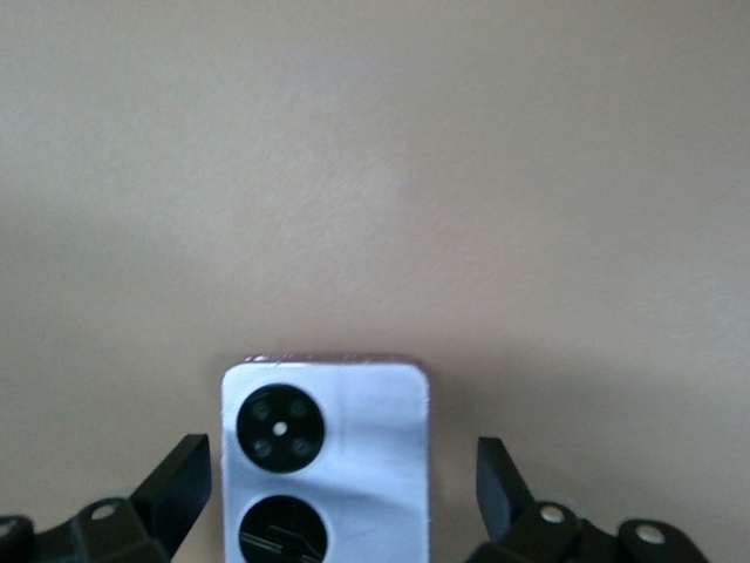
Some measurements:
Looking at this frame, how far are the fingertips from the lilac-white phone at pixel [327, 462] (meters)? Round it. 0.01
